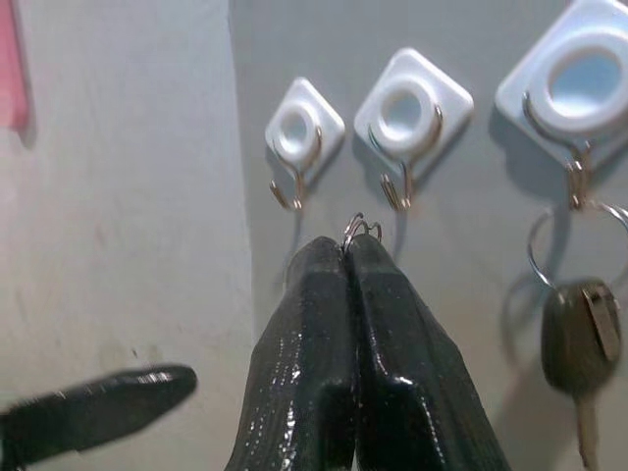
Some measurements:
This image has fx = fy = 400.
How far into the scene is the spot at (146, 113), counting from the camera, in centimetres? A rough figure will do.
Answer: 32
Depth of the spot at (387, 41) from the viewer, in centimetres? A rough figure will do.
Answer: 17
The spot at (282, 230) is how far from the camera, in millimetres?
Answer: 232
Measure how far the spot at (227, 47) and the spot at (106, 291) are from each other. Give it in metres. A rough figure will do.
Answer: 0.33
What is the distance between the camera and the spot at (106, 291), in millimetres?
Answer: 443
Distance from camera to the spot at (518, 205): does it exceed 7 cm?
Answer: Yep
